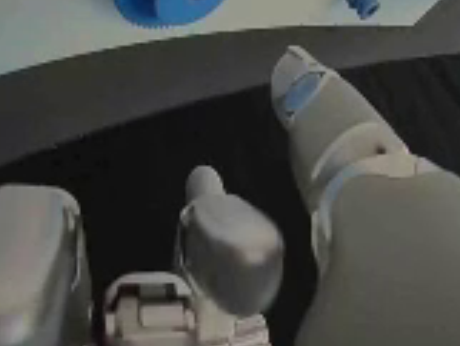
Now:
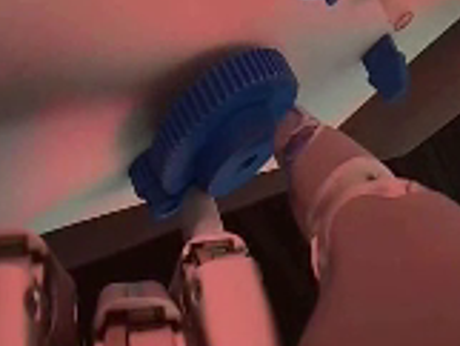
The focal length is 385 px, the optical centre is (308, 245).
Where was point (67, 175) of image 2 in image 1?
out of view
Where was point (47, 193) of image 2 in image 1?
out of view
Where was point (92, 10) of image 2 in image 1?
out of view
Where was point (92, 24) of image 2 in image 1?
out of view
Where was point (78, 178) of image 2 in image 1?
out of view
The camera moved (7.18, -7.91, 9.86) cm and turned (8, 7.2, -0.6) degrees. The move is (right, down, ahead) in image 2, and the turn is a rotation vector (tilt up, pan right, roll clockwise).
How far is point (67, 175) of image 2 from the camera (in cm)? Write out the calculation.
In image 1: out of view, so can't triangulate
Estimated depth ≈ 12.8 cm
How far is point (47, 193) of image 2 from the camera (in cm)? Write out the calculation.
In image 1: out of view, so can't triangulate
Estimated depth ≈ 12.7 cm
